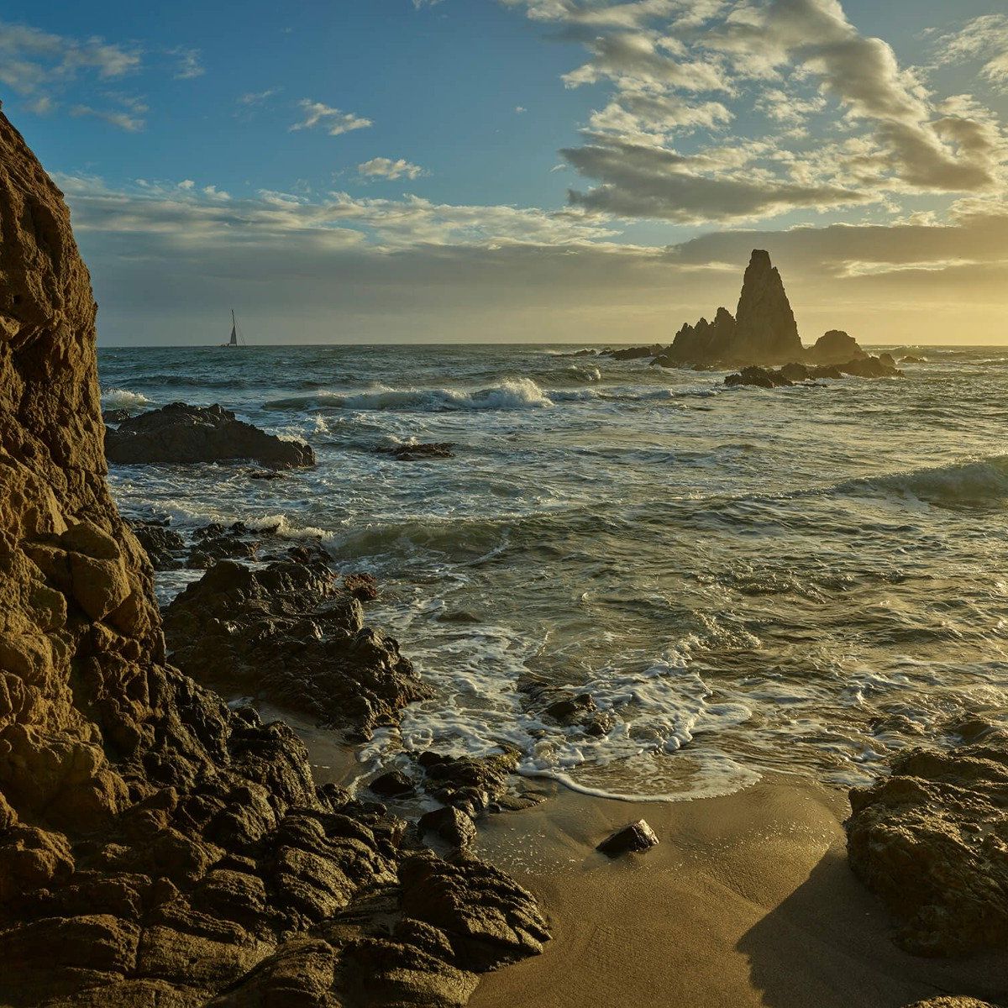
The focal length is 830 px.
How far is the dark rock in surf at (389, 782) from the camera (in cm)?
531.2
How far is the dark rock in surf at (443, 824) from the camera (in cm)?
480.1
